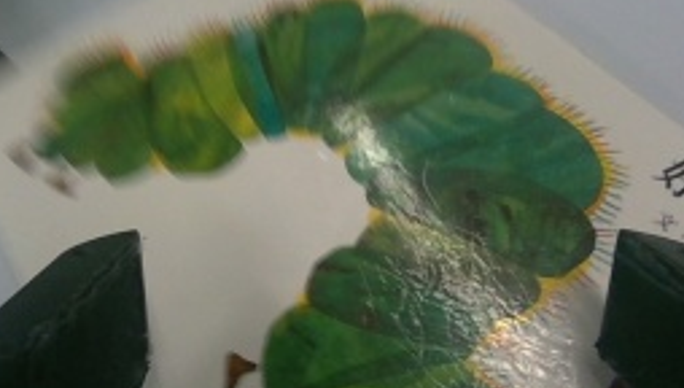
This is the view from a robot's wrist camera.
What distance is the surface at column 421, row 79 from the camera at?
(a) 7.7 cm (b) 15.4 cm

(b)

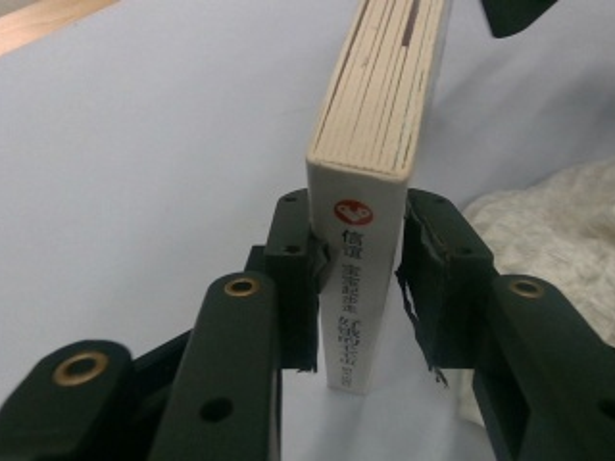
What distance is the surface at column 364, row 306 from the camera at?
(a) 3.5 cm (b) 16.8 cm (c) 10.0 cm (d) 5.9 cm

(c)

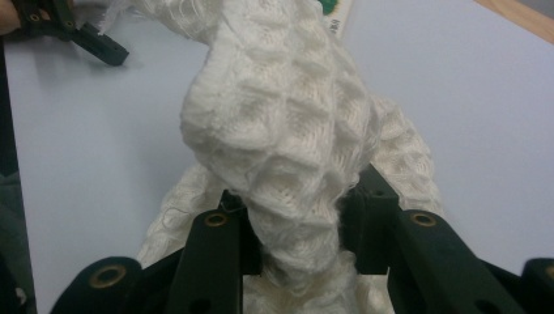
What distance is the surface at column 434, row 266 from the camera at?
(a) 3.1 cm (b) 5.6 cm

(b)

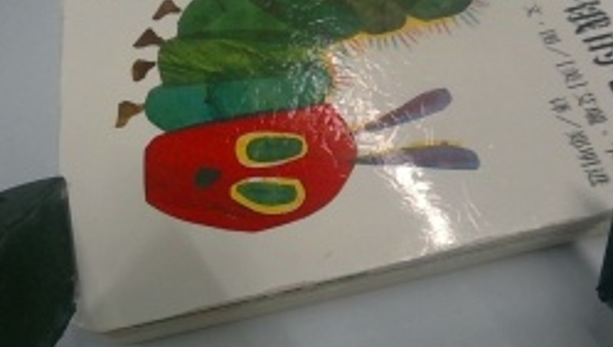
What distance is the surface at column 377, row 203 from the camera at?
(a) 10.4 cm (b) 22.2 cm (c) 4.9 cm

(a)

